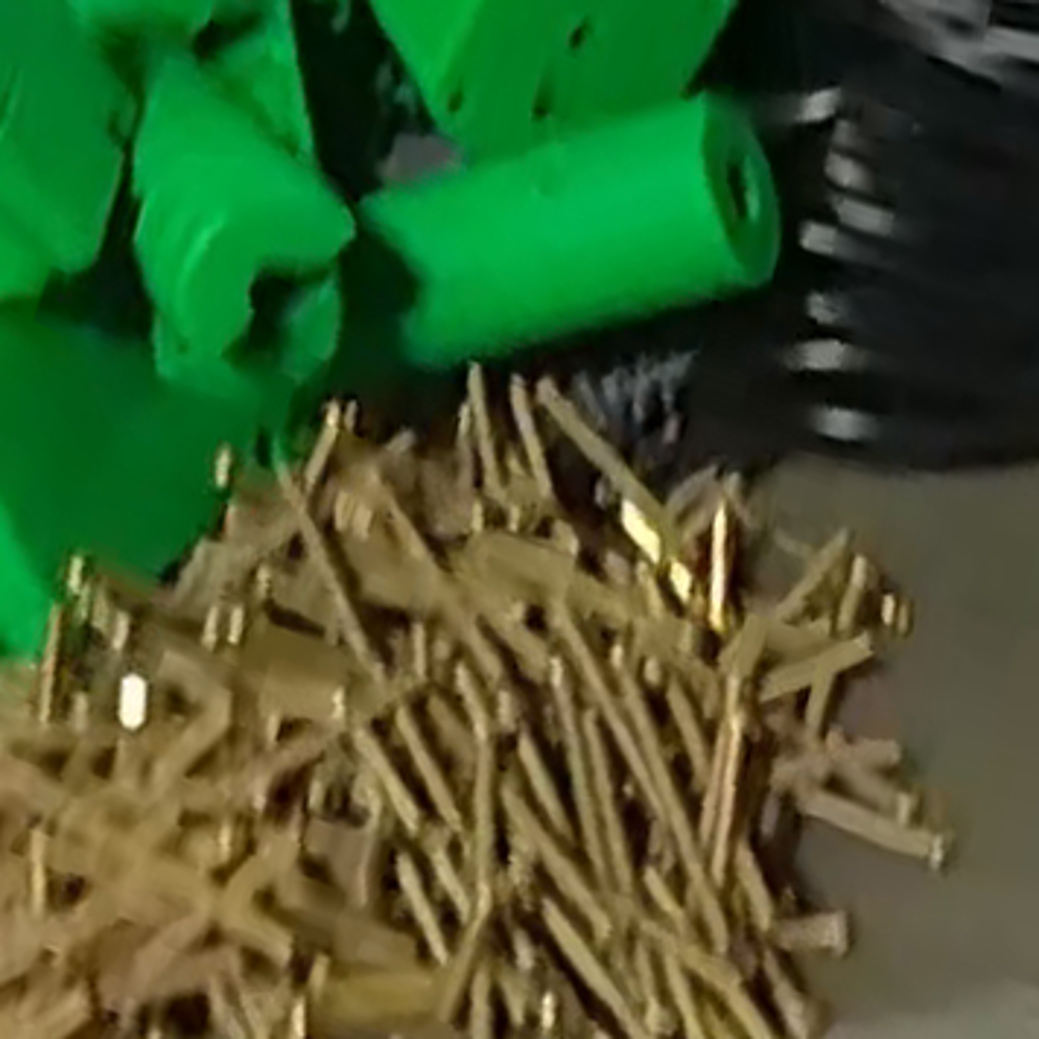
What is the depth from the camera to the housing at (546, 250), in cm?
37.4
